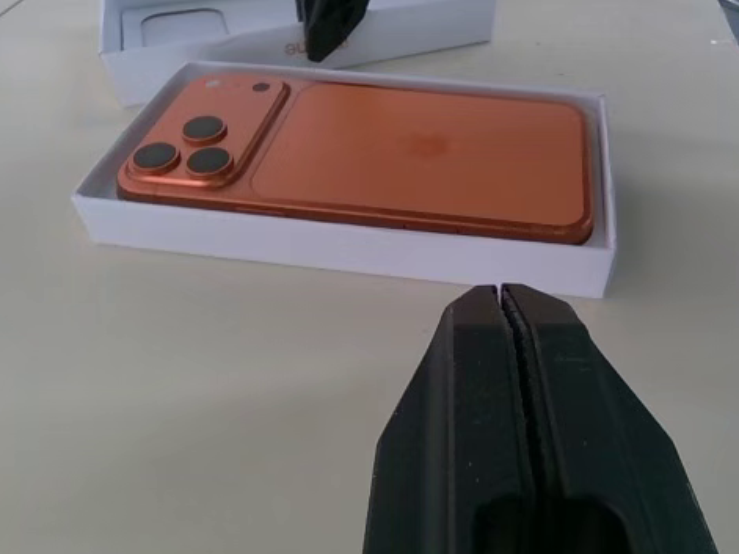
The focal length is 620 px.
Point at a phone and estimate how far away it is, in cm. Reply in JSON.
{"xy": [247, 142], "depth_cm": 21.1}
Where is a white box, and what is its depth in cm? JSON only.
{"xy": [568, 270], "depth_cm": 18.8}
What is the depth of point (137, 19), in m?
0.326
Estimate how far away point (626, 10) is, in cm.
34.4
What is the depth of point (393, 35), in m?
0.290
